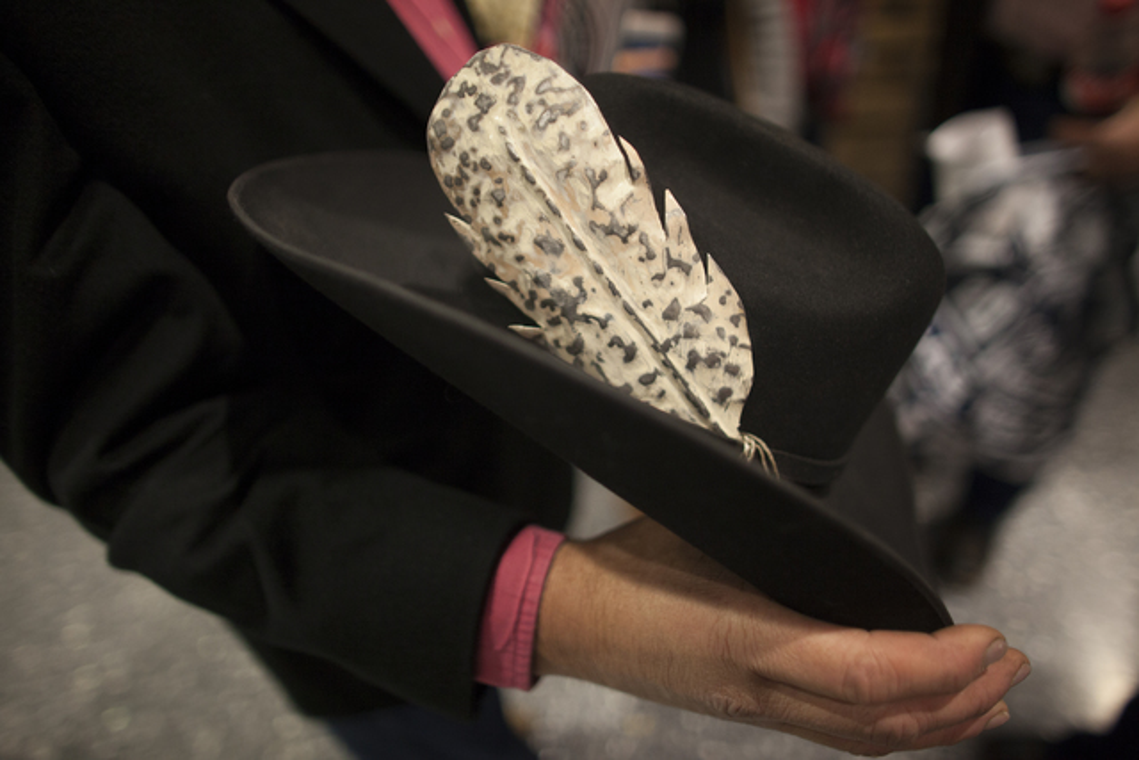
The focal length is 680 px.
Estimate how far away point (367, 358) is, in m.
0.388
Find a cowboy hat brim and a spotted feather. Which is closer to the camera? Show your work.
Cowboy hat brim: pixel (577, 413), depth ≈ 23.6 cm
Spotted feather: pixel (588, 241), depth ≈ 27.3 cm
Compare the depths: 23.6 < 27.3
Answer: cowboy hat brim
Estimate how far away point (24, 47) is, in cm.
29.3
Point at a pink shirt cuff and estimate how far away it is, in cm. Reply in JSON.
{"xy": [515, 609], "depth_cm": 31.3}
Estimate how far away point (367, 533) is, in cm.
32.3
